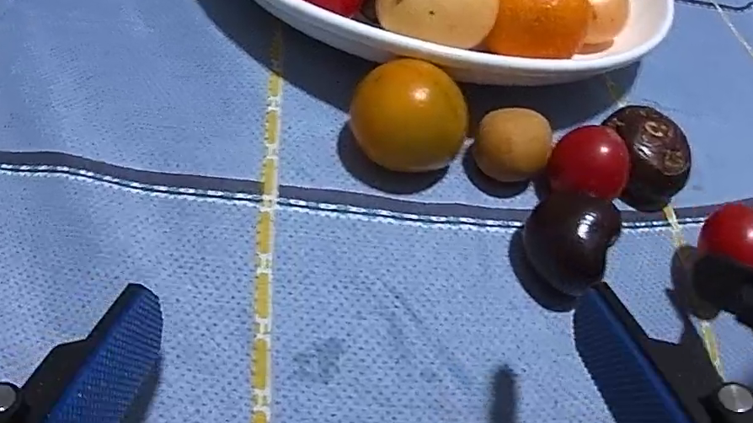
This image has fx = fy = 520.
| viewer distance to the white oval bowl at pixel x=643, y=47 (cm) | 18.9 |
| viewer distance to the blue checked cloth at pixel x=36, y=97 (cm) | 17.5 |
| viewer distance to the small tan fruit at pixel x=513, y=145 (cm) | 16.6 |
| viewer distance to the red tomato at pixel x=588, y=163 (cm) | 16.0 |
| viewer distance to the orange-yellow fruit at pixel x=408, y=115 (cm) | 15.5 |
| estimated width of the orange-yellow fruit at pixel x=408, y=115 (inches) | 1.5 |
